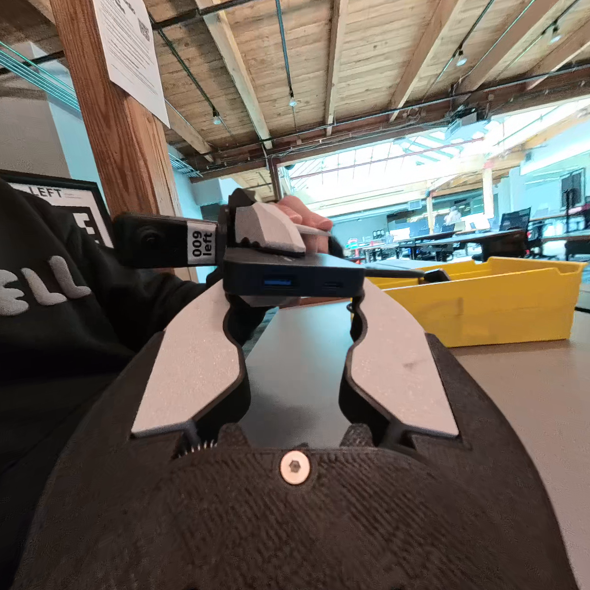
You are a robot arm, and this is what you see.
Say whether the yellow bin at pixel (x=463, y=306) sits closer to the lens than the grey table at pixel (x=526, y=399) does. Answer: No
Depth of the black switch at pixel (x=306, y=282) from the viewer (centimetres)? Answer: About 9.8 cm
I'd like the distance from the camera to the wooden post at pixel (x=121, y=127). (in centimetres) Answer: About 76.5 cm
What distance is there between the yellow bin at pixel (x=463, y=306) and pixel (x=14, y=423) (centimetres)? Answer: About 49.6 cm
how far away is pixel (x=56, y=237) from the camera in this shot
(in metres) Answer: About 0.301 m
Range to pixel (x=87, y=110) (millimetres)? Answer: About 772 mm
